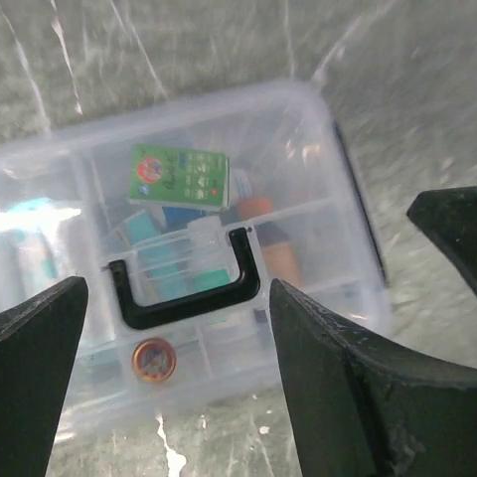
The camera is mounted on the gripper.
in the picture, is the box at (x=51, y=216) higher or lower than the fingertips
higher

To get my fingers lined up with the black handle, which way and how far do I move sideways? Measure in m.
left: 0.030 m

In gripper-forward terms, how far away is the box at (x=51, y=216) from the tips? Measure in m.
0.068 m

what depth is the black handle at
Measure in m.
0.209 m

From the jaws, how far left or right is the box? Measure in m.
left: 0.082 m

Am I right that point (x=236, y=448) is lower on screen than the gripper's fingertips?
yes

